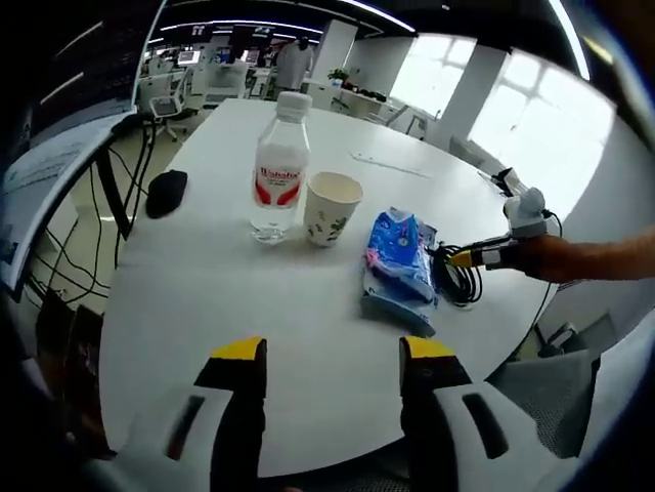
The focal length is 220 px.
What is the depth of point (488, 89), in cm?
185.3
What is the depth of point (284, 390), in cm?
15.9
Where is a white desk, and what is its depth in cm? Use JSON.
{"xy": [256, 318], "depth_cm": 19.9}
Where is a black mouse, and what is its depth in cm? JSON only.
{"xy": [165, 192], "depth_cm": 23.6}
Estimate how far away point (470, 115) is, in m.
2.287
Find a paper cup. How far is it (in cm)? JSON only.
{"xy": [332, 205], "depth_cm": 23.3}
